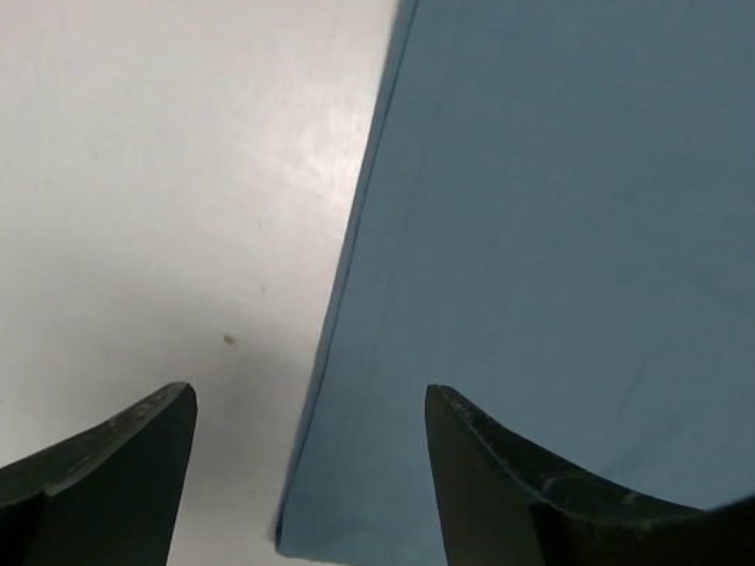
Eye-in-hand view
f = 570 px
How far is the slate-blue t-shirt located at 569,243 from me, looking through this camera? 10.9 inches.
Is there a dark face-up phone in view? No.
